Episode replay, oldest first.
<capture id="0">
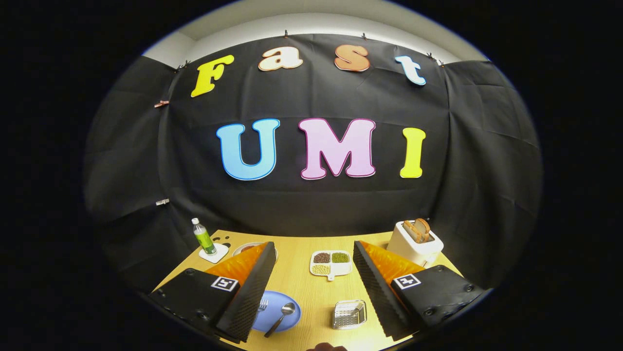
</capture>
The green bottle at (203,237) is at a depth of 505 mm.
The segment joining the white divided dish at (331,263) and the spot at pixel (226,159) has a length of 710 mm.
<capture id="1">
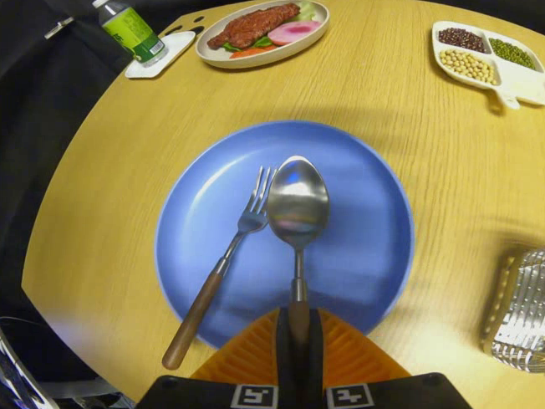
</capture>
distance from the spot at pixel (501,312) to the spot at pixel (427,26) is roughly 407 mm
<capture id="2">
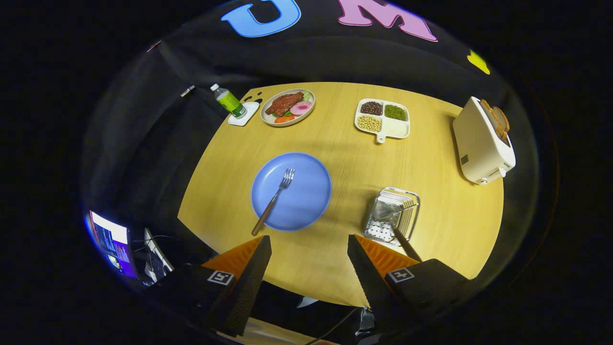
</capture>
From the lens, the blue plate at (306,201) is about 349 mm away.
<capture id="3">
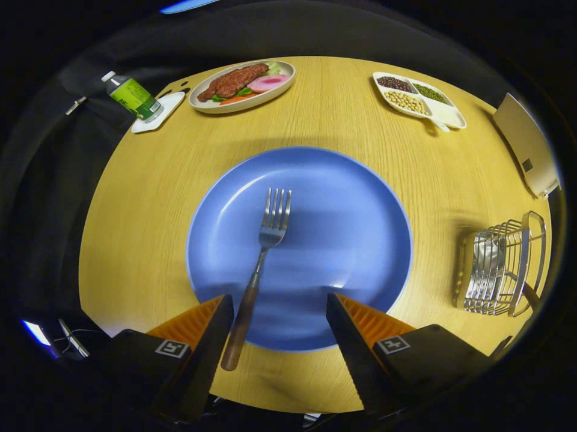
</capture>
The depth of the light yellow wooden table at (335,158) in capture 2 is 380 mm.
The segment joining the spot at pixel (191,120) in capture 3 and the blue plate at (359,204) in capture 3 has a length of 307 mm.
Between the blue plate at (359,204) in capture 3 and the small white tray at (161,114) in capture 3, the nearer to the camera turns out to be the blue plate.
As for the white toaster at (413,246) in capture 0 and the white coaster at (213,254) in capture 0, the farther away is the white coaster.
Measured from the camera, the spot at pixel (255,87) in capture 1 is 287 mm away.
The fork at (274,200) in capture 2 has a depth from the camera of 358 mm.
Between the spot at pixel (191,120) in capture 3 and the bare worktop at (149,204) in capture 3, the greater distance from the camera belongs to the spot at pixel (191,120) in capture 3.
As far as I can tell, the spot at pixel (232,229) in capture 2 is 377 mm from the camera.
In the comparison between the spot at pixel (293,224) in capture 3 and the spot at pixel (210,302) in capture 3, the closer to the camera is the spot at pixel (210,302) in capture 3.
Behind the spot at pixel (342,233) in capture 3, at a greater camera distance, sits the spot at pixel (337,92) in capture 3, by 76 mm.
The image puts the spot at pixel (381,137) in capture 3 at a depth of 206 mm.
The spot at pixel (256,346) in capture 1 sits 99 mm from the camera.
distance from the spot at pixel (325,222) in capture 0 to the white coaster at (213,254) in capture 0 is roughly 573 mm
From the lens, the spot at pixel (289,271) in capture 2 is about 296 mm away.
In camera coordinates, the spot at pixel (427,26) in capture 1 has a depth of 260 mm.
